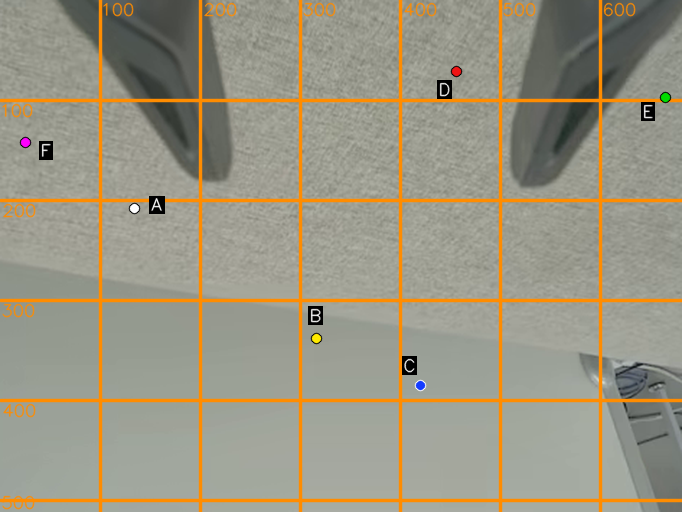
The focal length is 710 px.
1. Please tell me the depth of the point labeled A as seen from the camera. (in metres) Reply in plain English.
Roughly 0.282 m from the viewpoint.
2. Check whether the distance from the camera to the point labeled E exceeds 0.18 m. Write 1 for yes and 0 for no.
1
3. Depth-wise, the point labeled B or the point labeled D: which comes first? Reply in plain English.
The point labeled D is closer.
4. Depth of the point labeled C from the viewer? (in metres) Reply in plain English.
I'd estimate 0.666 m.
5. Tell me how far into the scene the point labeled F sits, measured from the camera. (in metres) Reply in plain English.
Depth: 0.247 m.
